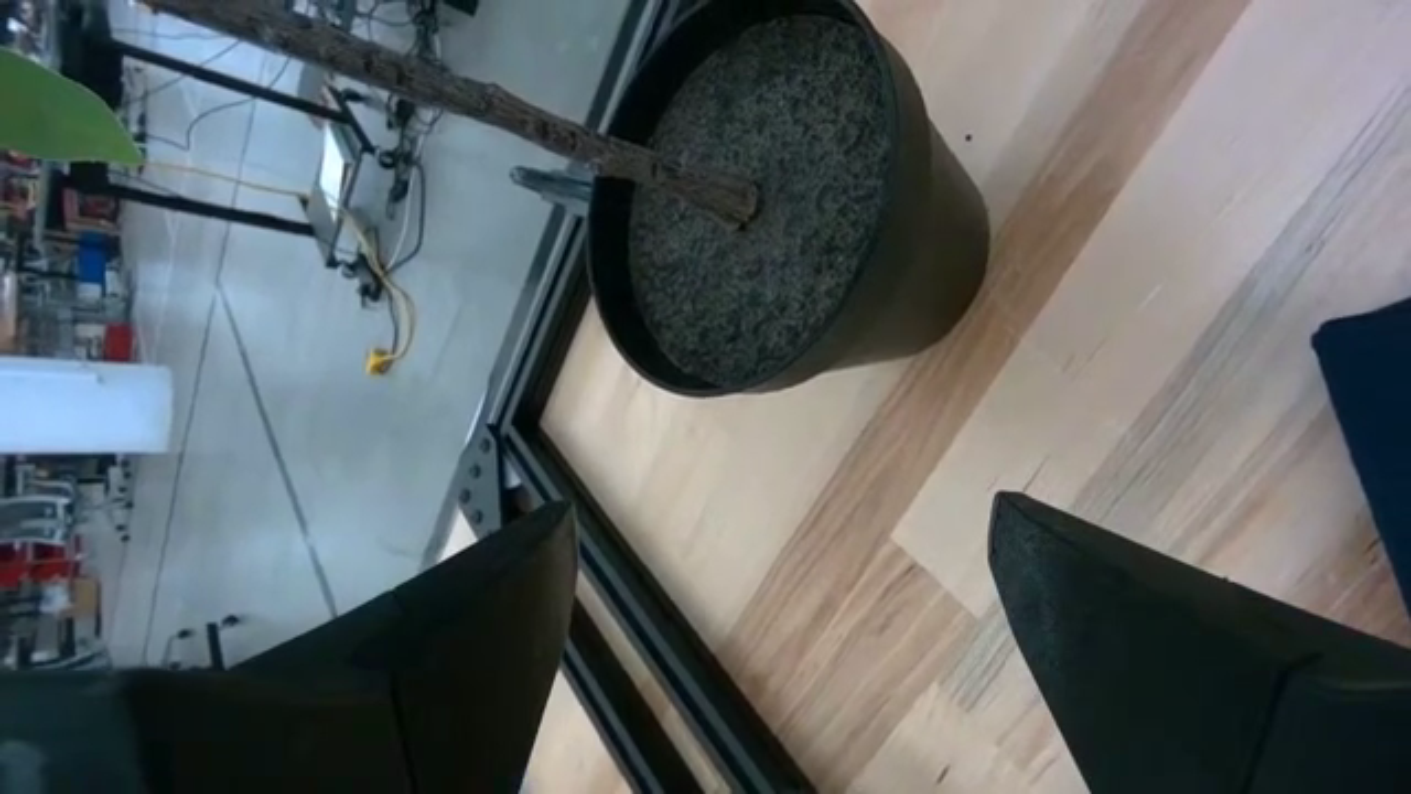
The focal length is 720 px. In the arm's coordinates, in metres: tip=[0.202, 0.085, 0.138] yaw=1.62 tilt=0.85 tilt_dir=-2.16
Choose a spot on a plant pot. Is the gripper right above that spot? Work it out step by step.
Plant pot: pixel (913, 283)
Where the gripper would land: (1085, 506)
Gap right in the picture: about -0.024 m
Gap up in the picture: about 0.064 m
Picture right, in the arm's axes = (cos(yaw), sin(yaw)) = (cos(1.62), sin(1.62)) = (-0.049, 0.999)
Picture up, in the arm's axes = (-sin(yaw), cos(yaw)) = (-0.999, -0.049)
Move = gap right * picture right + gap up * picture up = -0.024 * (-0.049, 0.999) + 0.064 * (-0.999, -0.049) = (-0.063, -0.027) m
Goal = tip + move = (0.202, 0.085) + (-0.063, -0.027) = (0.139, 0.058) m
Distance to move = sqrt((-0.063)^2 + (-0.027)^2) = 0.069 m
Lined up (within 0.02 m)? 0.069 >= 0.02, so no
